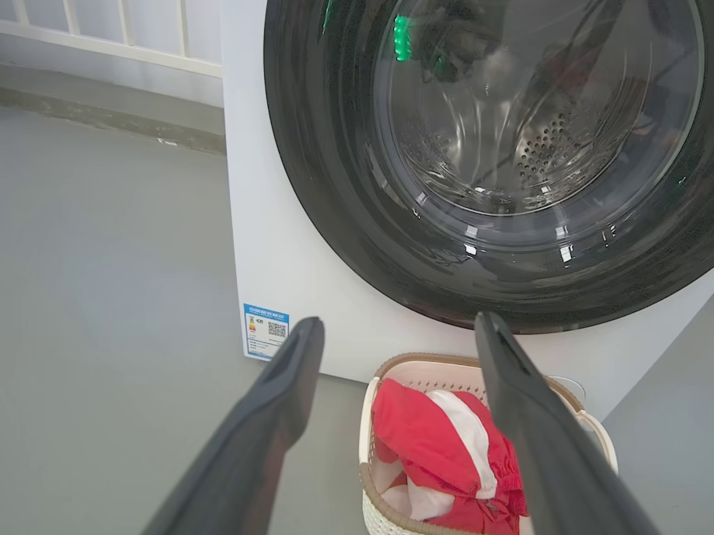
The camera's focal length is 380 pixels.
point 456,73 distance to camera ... 34.3 centimeters
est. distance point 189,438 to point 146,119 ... 92.1 centimeters
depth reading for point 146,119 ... 109.1 centimeters
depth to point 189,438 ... 51.2 centimeters
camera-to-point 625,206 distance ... 34.8 centimeters
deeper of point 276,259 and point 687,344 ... point 687,344
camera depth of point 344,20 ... 31.0 centimeters
